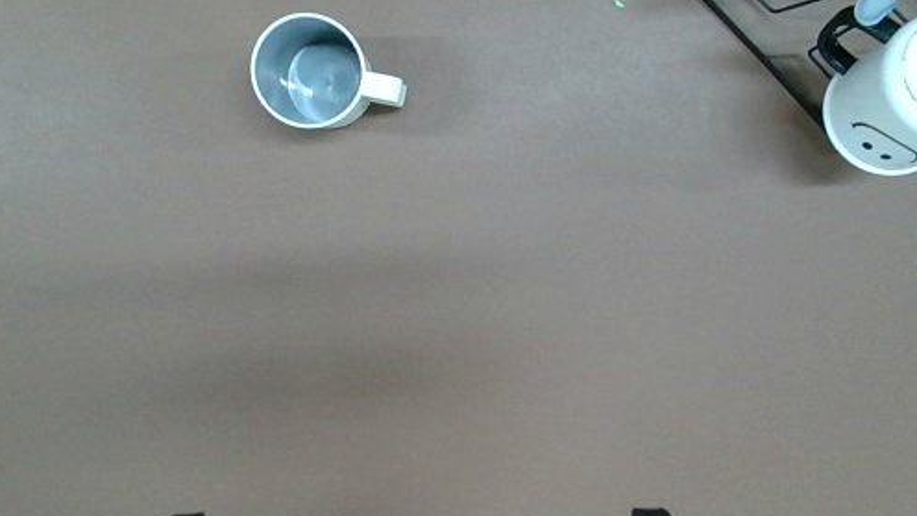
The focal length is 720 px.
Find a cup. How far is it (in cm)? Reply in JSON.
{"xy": [313, 80], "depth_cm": 59.8}
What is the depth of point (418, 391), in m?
0.650
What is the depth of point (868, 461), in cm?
64.9
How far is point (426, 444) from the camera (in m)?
0.658
